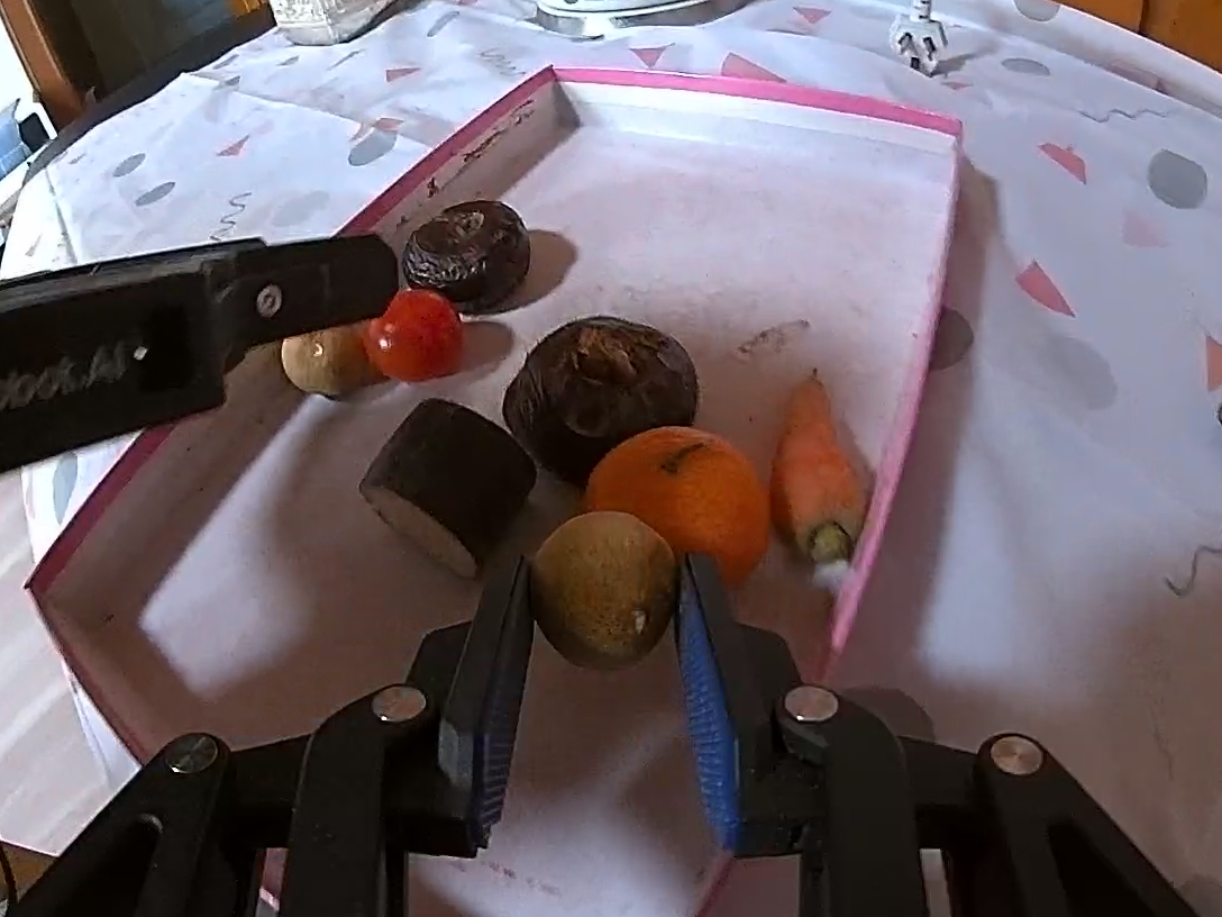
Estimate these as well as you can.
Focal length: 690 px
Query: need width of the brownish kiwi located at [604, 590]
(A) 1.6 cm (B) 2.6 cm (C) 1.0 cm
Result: (B)
